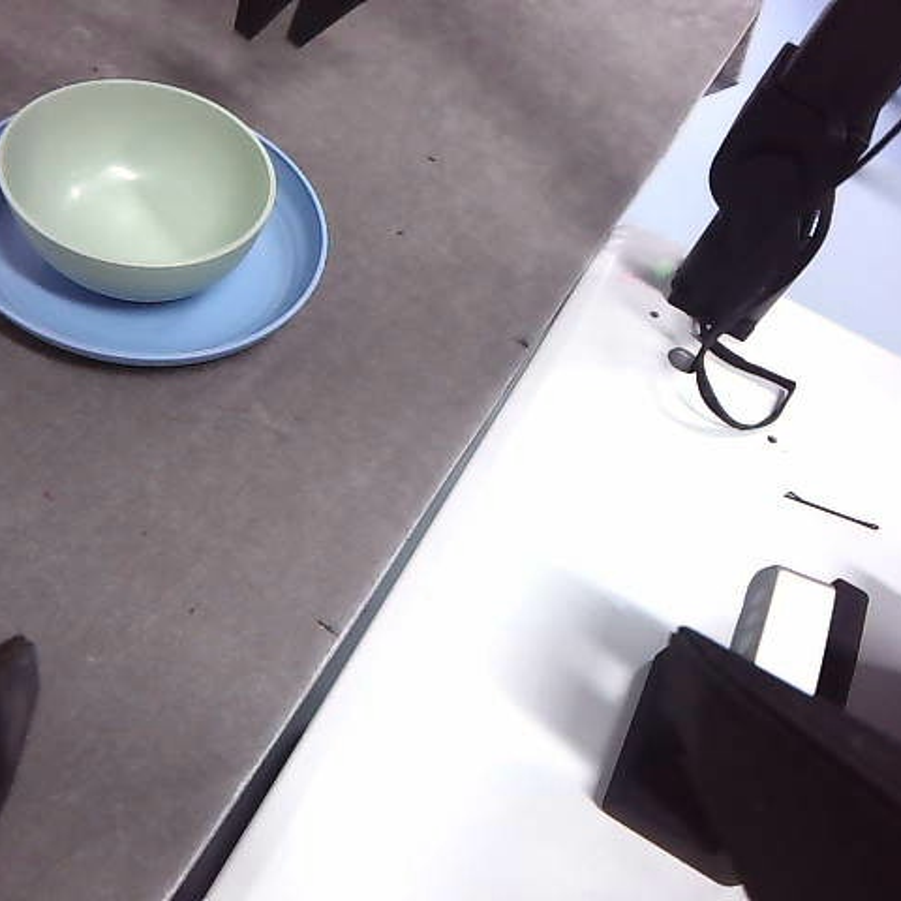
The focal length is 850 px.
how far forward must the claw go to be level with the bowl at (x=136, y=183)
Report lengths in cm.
40.4 cm.
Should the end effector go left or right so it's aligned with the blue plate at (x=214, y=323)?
Left.
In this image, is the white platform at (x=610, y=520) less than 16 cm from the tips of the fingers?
No.
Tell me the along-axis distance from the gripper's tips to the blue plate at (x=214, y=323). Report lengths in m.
0.348 m.
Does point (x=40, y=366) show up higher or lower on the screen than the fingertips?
Higher.
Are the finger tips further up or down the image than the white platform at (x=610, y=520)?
Down.
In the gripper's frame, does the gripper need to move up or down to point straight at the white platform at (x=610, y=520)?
Down.
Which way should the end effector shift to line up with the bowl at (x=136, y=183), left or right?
Left.
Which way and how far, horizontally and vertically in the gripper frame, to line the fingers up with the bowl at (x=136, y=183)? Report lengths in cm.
Left: 12.6 cm, up: 4.4 cm.
